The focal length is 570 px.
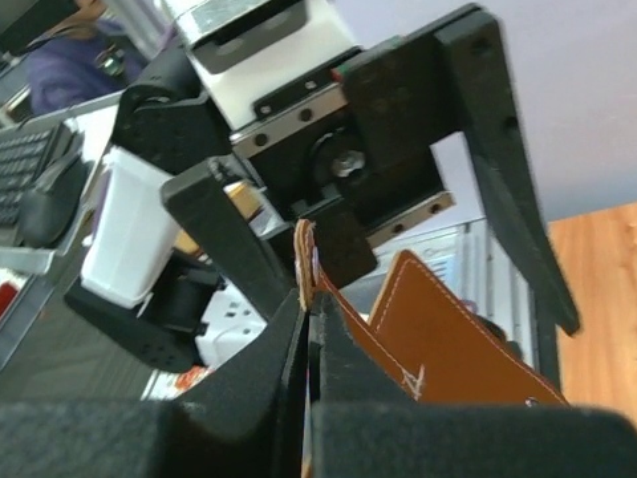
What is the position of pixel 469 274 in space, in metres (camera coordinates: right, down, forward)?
(0.188, 0.043, 0.706)

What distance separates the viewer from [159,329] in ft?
1.583

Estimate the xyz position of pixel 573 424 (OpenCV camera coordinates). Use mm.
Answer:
(15, 11, 33)

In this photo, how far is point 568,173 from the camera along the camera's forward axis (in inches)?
26.70

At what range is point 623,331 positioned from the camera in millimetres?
547

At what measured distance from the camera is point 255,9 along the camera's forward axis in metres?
0.179

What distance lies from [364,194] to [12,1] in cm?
50.9

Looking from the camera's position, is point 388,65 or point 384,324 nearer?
point 384,324

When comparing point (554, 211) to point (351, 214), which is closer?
point (351, 214)

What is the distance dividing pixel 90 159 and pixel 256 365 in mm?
529

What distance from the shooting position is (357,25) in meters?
0.616

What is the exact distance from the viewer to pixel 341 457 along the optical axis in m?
0.032

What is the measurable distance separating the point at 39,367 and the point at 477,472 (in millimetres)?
3325

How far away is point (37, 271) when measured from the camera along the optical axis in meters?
0.529

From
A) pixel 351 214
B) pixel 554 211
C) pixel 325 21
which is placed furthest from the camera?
pixel 554 211

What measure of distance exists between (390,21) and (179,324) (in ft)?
1.248

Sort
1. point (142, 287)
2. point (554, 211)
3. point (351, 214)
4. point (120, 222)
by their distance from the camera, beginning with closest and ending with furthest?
point (351, 214)
point (120, 222)
point (142, 287)
point (554, 211)

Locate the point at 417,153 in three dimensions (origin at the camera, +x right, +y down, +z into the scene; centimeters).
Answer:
(4.2, -3.6, 23.9)

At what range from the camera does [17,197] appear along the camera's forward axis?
602 millimetres

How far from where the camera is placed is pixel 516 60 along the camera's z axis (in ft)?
1.970

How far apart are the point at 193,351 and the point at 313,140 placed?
0.322 meters

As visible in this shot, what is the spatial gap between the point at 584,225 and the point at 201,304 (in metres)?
0.454

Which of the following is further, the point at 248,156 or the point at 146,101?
the point at 146,101
